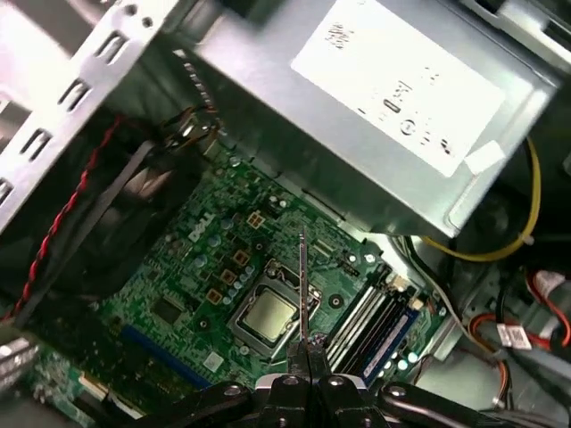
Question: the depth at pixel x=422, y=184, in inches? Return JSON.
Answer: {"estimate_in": 5.6}

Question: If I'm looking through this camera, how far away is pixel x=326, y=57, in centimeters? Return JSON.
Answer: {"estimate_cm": 14.2}

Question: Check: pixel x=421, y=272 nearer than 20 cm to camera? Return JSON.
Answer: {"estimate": false}

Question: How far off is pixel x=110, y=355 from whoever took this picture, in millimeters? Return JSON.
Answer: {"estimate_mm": 232}

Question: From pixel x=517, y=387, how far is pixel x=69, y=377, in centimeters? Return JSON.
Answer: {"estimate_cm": 33.6}

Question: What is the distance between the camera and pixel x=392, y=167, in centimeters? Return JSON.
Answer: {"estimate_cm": 14.2}

